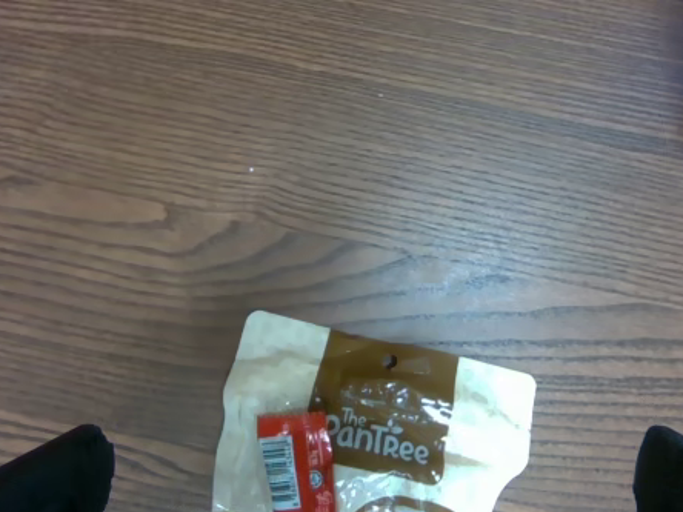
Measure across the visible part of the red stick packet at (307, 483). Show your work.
Physical size ≈ 2.9 cm
Endpoints: (270, 487), (332, 481)
Apparent size = √((332 − 270)² + (487 − 481)²) = 62 px
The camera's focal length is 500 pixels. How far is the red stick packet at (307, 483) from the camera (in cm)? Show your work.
Distance = focal length × physical size ÷ apparent size = 500 × 2.9 ÷ 62 = 23.4 cm
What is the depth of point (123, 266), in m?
0.265
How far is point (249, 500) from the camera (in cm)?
24.7
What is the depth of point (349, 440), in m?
0.238
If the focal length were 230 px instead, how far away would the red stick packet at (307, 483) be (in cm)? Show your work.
Distance = focal length × physical size ÷ apparent size = 230 × 2.9 ÷ 62 = 10.8 cm
